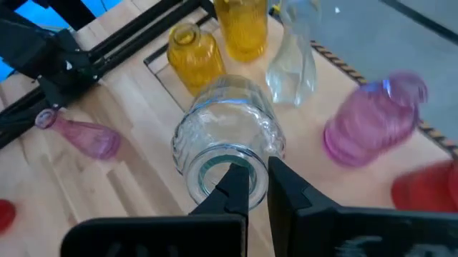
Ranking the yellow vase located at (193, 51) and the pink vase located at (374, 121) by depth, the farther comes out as the yellow vase.
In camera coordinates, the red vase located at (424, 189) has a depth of 20.9 cm.
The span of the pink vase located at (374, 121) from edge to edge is 5.7 cm.
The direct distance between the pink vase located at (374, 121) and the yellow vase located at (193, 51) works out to 18.6 cm.
